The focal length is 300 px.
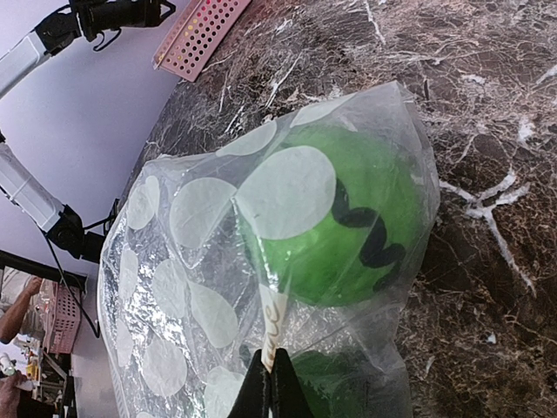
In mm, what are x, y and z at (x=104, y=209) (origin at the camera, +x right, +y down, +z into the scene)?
(-462, 0, 743)

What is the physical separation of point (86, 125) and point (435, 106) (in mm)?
755

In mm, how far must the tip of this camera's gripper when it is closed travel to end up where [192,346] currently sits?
43

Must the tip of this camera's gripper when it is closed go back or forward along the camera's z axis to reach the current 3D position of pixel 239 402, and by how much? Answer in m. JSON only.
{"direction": "back", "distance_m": 0.031}

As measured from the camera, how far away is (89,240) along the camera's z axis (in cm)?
53.5

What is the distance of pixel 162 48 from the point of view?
2.060 ft

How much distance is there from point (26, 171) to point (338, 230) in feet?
1.980

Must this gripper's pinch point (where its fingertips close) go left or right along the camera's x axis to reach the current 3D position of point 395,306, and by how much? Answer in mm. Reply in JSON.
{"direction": "right", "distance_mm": 60}

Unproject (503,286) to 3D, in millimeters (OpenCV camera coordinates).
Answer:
(100, 33, 98)

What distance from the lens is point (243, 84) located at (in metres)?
0.357

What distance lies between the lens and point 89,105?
0.616 metres

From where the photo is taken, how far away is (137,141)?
0.718 metres

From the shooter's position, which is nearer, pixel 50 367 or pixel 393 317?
pixel 393 317

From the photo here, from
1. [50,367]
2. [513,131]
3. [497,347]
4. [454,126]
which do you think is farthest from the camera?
[50,367]

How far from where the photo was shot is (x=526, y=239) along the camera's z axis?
9.6 cm

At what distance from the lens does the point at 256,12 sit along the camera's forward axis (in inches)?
17.26

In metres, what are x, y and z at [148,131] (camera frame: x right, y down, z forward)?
(-0.320, -0.205, 0.719)

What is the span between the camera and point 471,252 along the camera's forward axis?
115 millimetres

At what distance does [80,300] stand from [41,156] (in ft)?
1.450

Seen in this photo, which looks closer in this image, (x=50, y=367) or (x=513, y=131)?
(x=513, y=131)

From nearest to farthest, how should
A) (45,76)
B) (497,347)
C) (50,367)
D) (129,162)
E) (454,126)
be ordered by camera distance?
(497,347)
(454,126)
(45,76)
(129,162)
(50,367)

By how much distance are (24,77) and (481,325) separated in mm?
874

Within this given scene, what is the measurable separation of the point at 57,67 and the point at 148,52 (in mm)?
236

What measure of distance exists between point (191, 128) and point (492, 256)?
16.97 inches

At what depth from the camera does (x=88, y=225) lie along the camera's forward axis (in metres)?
0.740

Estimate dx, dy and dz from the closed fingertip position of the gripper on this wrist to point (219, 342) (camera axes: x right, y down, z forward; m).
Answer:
(-0.021, 0.002, 0.018)

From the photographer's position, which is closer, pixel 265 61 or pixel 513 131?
pixel 513 131
